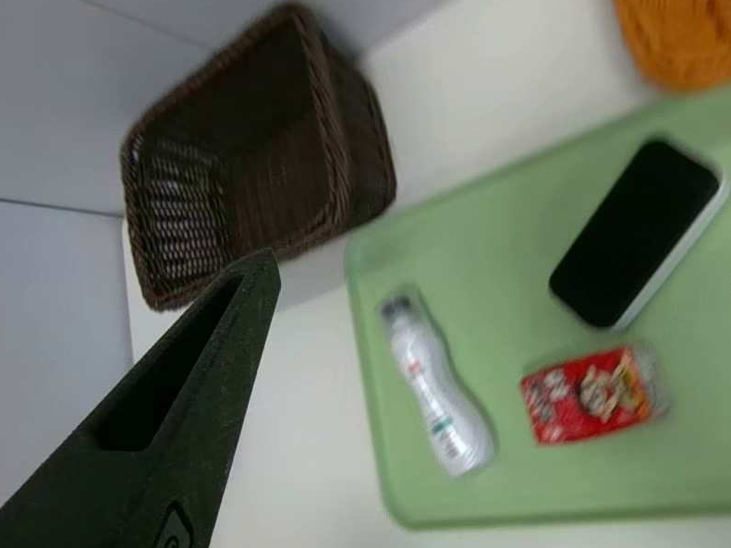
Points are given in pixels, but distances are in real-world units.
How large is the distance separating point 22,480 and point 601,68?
74.2cm

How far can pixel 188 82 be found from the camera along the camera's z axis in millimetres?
590

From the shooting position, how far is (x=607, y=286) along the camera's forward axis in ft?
1.221

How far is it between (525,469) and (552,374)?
0.290 feet

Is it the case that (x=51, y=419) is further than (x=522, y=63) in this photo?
Yes

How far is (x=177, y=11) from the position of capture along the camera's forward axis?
0.505m

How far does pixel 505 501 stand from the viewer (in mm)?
442

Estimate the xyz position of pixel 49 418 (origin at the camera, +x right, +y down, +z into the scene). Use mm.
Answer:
(-371, 173, 767)

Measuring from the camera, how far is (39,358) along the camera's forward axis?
0.780 meters

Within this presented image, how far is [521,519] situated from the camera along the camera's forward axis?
1.418ft

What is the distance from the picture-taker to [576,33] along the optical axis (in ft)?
1.436

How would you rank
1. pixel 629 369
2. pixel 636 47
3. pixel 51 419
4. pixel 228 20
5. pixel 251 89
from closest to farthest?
pixel 636 47 → pixel 629 369 → pixel 228 20 → pixel 251 89 → pixel 51 419

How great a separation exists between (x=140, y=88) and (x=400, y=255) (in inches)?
11.67

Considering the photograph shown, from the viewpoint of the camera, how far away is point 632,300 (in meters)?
0.363

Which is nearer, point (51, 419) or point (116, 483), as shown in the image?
point (116, 483)

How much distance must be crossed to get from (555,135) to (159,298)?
406 millimetres

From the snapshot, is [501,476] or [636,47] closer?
[636,47]

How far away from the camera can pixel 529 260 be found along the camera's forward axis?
0.445 m

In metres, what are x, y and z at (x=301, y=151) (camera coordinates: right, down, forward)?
(-0.061, -0.124, 0.627)

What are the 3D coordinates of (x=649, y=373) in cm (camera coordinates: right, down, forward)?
(18.5, 6.5, 36.6)

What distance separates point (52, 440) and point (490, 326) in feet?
1.891

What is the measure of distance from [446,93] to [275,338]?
30.6cm

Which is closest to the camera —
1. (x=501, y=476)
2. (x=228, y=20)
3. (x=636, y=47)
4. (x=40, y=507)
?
(x=40, y=507)
